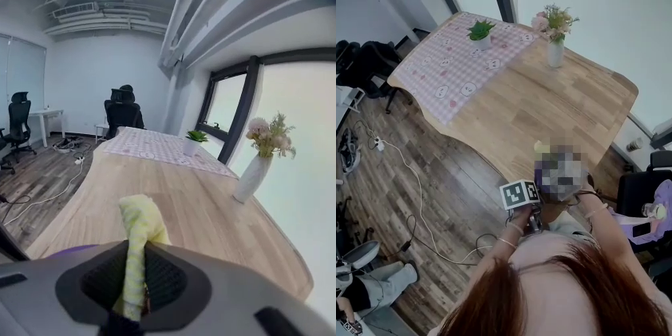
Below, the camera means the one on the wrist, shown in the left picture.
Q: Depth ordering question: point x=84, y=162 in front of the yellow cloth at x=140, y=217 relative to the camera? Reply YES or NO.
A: NO
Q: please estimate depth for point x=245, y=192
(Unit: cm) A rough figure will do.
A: About 42 centimeters
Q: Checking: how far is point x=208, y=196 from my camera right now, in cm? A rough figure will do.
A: About 41 centimeters
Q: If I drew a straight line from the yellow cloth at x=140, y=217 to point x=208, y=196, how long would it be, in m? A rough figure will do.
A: About 0.35 meters
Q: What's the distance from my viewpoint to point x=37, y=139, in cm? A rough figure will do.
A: About 180 centimeters
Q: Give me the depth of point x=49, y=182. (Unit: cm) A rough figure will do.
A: About 105 centimeters
